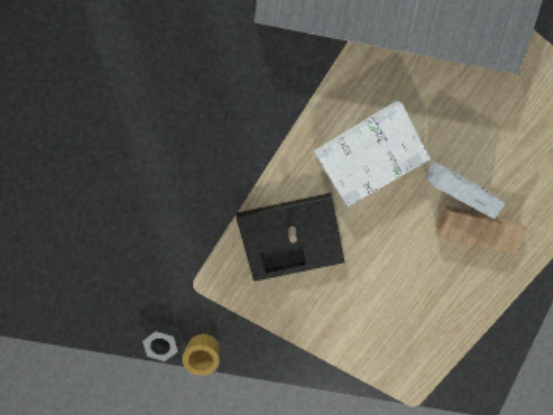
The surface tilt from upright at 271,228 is 90 deg.
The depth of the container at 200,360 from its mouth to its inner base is 1.4 cm.
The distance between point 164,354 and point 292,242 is 15.1 cm.
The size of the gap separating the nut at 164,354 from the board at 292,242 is 8.2 cm.
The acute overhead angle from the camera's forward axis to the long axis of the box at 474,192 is 64 deg.
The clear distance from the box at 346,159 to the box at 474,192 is 1.0 cm.
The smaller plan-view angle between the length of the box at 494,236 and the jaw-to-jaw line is 13 deg.
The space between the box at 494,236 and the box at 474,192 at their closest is 0.5 cm.
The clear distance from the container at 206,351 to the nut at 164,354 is 0.5 cm.
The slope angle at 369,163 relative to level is 0 deg.
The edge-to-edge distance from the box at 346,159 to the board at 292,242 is 0.6 cm.
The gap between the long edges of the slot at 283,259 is 1.8 cm.
